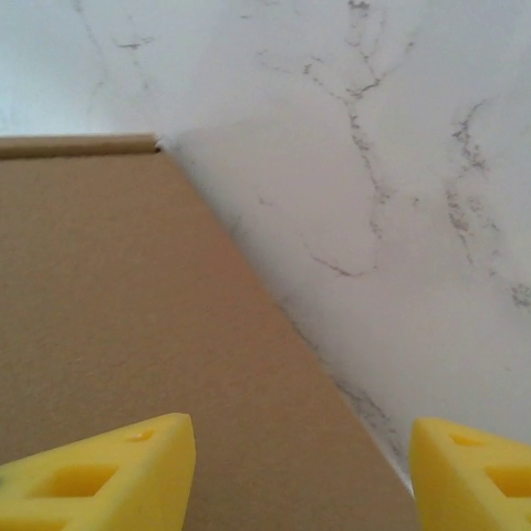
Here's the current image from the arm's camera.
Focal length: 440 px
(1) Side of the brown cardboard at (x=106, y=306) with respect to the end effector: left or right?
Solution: left
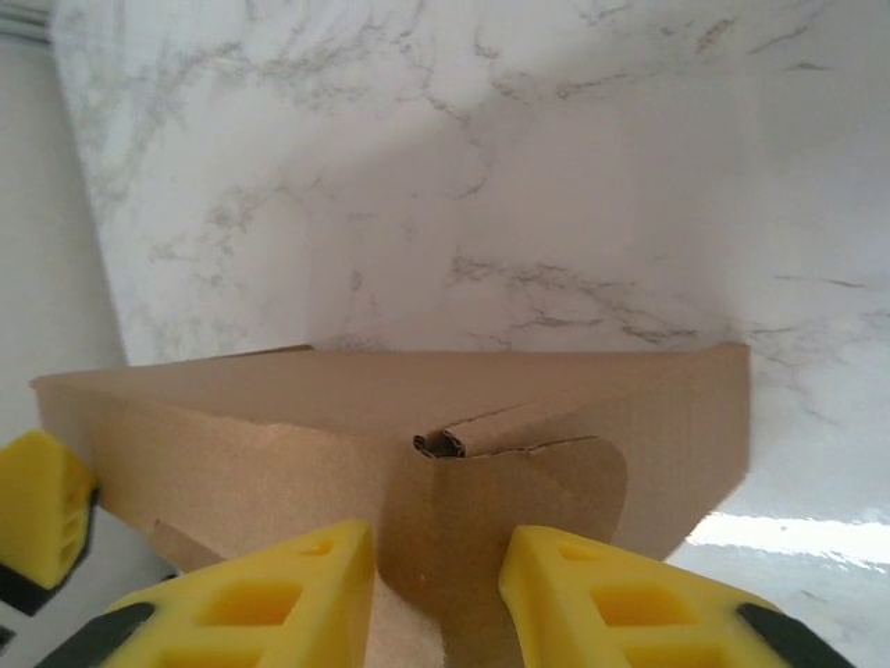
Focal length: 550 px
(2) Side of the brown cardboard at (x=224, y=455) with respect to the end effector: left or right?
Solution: left
